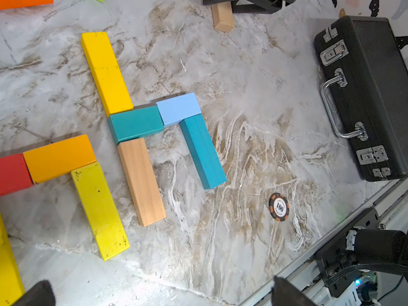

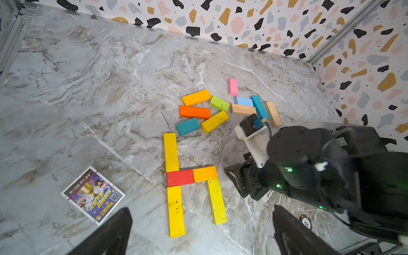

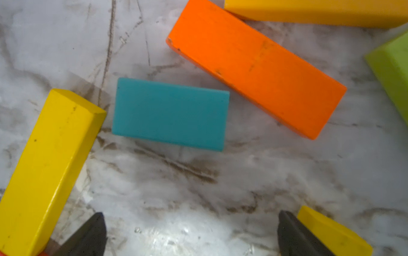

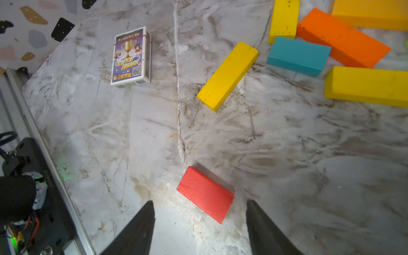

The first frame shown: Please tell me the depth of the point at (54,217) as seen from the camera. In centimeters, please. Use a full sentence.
The distance between the lens and the point at (54,217) is 18.8 cm.
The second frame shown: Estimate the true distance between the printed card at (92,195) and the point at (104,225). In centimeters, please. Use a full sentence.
The distance of the printed card at (92,195) from the point at (104,225) is about 24.9 cm.
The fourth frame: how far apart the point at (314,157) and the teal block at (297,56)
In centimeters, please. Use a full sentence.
The actual distance between the point at (314,157) and the teal block at (297,56) is close to 10.9 cm.
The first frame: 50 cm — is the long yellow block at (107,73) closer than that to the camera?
yes
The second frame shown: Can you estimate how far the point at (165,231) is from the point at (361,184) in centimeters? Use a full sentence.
The point at (165,231) lies at a distance from the point at (361,184) of about 31.9 cm.
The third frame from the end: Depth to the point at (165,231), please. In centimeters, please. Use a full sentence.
The depth at the point at (165,231) is 29.2 cm.
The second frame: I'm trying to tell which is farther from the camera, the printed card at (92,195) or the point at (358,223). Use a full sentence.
From the camera's viewpoint, the farther of the printed card at (92,195) and the point at (358,223) is the printed card at (92,195).
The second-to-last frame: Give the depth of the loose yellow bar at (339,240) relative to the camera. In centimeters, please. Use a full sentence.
In camera coordinates, the loose yellow bar at (339,240) has a depth of 10.3 cm.
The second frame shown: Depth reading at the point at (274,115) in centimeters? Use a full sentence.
From the look of it, the point at (274,115) is 49.3 cm from the camera.
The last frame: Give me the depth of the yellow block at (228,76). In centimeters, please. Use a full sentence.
The distance from the camera to the yellow block at (228,76) is 18.3 cm.
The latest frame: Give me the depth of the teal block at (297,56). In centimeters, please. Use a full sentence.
The distance between the camera and the teal block at (297,56) comes out to 16.7 cm.
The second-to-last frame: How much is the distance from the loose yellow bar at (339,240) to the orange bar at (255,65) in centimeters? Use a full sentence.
As the crow flies, the loose yellow bar at (339,240) to the orange bar at (255,65) is 8.6 cm.
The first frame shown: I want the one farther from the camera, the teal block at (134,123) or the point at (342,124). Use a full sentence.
Between the teal block at (134,123) and the point at (342,124), the greater distance from the camera belongs to the point at (342,124).
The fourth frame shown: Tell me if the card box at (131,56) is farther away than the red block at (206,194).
yes
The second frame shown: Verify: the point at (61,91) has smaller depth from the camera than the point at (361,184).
no
